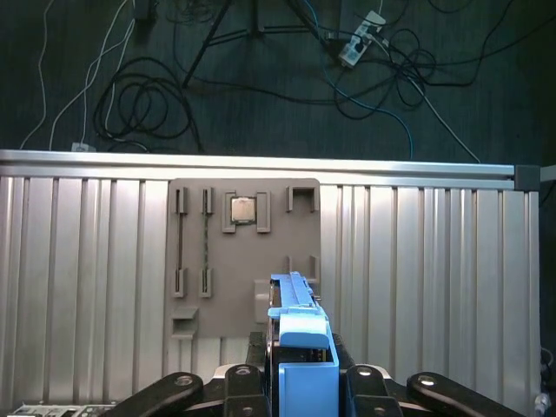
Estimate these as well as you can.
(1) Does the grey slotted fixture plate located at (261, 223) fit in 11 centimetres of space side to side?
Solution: no
